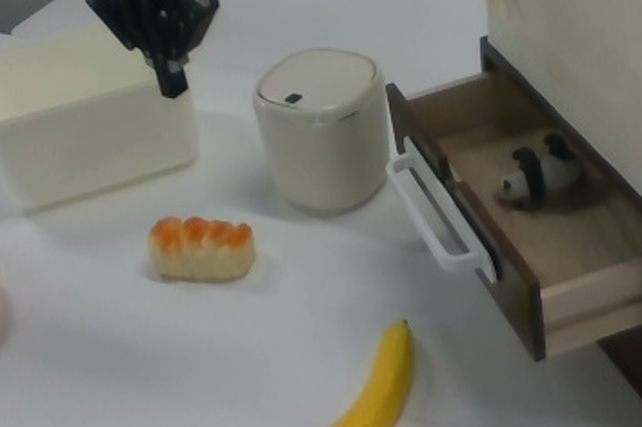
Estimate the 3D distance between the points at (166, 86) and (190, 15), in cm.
8.6
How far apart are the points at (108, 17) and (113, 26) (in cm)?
0.9
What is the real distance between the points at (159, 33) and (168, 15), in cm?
1.7
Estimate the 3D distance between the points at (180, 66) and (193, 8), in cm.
7.9
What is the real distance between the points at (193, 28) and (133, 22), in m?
0.060
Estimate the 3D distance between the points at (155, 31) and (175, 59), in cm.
3.3
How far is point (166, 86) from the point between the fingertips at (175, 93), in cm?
1.7
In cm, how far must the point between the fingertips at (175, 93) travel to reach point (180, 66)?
3.0
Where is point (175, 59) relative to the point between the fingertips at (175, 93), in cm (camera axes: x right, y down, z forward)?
0.4, -2.7, -2.9
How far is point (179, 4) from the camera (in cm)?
88.9
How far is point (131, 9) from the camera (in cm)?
89.4
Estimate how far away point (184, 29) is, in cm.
87.9
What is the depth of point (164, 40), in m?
0.900
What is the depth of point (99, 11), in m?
0.925
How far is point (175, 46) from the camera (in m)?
0.895
